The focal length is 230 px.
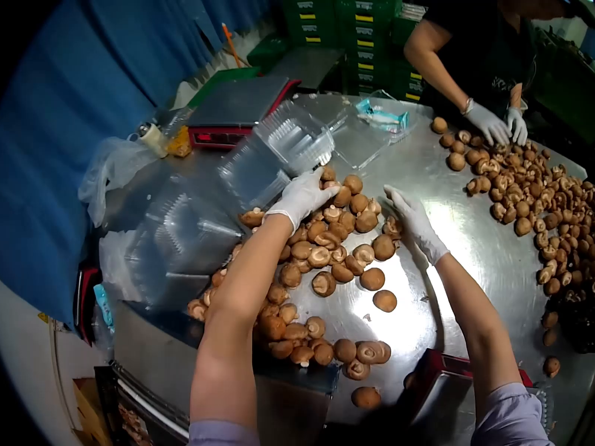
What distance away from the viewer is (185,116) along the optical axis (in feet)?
2.159

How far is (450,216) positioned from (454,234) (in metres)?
0.047

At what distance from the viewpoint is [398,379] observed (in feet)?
1.182

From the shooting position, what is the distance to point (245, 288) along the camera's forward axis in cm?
26.7

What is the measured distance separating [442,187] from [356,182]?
0.229 metres

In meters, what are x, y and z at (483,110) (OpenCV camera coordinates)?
(0.497, -0.321, 0.415)

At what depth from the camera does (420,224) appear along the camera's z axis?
37.4 cm

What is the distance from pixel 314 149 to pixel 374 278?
0.303 metres

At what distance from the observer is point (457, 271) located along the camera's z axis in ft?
1.000

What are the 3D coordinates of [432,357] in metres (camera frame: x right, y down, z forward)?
(0.257, 0.268, 0.334)

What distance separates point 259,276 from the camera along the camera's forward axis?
0.287 m

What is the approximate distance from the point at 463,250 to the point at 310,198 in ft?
1.217

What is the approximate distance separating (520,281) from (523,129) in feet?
1.597

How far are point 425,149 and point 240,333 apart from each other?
2.022ft

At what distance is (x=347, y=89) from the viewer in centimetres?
147.4

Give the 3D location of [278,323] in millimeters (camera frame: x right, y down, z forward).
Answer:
(-39, 184, 395)

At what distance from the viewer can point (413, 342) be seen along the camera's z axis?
1.267 feet

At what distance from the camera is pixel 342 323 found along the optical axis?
435 millimetres
